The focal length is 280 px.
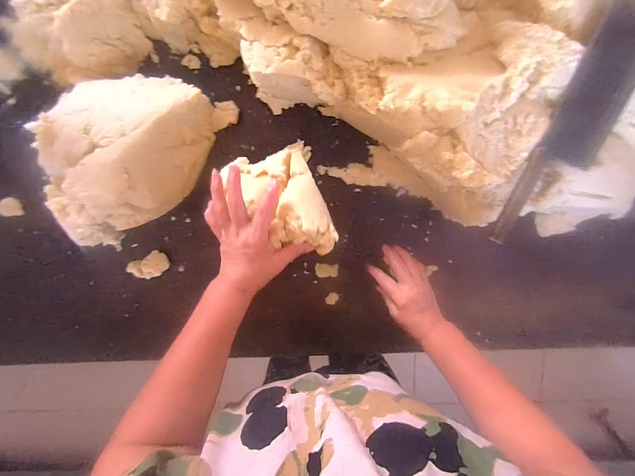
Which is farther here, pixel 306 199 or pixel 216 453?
pixel 306 199

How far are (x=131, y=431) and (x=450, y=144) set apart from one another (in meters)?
0.49

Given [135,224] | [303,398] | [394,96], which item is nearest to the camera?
[303,398]

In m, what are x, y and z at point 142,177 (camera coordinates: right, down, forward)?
(-0.240, -0.084, 0.380)

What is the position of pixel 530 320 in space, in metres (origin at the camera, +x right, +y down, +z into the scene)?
(0.429, 0.166, 0.558)

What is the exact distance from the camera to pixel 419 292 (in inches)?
17.78

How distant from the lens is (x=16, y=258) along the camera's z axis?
50.3cm

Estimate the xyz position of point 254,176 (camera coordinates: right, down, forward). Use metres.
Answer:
(-0.094, -0.092, 0.413)

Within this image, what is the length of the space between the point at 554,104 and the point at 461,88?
12.5cm

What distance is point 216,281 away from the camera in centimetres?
37.0

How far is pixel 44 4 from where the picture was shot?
40.6cm

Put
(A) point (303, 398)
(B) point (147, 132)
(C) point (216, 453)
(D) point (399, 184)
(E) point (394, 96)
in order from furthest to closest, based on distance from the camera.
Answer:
1. (D) point (399, 184)
2. (B) point (147, 132)
3. (E) point (394, 96)
4. (A) point (303, 398)
5. (C) point (216, 453)

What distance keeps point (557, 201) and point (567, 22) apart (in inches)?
8.62

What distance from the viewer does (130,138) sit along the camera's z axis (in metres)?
0.37

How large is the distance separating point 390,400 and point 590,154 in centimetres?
41.8

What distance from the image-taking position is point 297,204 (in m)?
0.38

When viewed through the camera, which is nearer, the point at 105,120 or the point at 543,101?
the point at 543,101

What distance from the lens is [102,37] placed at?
42.6 centimetres

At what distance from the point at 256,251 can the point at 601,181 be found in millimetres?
495

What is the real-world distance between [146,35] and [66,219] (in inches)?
12.88

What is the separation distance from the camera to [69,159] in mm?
387

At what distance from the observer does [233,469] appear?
0.764ft

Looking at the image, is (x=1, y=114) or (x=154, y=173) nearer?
(x=154, y=173)
